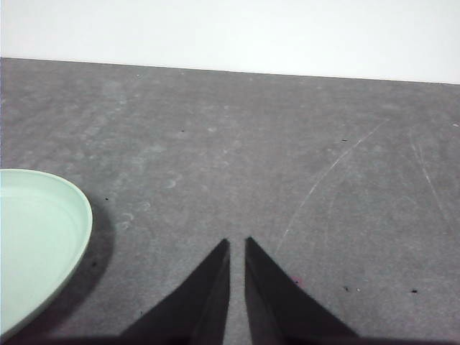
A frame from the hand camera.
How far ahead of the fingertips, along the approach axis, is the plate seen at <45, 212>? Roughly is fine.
15 cm
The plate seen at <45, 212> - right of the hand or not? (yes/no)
no
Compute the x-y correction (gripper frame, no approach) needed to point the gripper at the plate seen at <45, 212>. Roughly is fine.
17 cm to the left, 7 cm down
